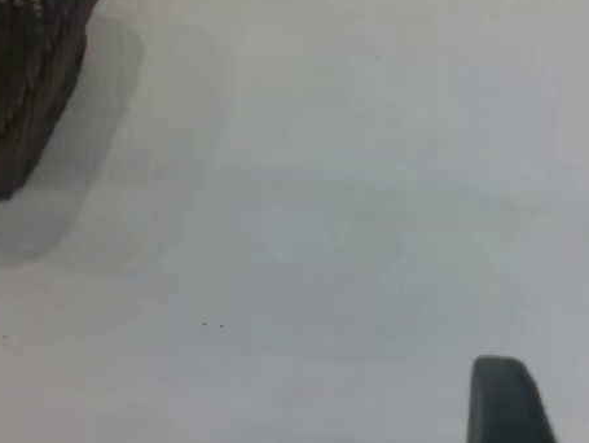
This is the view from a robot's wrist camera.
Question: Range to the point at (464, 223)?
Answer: Around 50.4 centimetres

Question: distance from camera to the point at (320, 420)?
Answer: Around 43.4 centimetres

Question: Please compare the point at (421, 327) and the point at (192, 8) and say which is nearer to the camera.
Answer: The point at (421, 327)

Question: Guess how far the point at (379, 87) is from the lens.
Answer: Around 55.7 centimetres

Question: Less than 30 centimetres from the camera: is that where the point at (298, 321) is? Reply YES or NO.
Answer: NO

